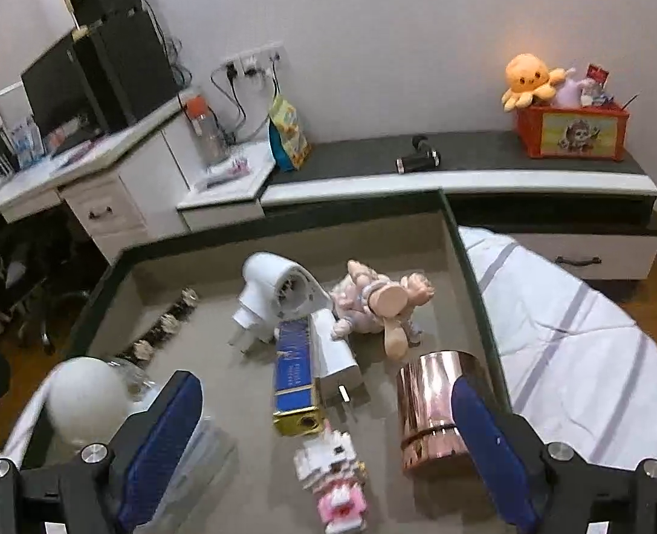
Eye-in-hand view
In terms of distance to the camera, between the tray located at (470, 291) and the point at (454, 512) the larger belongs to the tray located at (470, 291).
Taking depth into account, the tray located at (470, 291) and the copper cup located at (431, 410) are 73 millimetres apart.
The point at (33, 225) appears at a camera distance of 1395 millimetres.
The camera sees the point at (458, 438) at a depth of 137 millimetres.
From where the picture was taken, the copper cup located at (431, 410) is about 151 millimetres away.
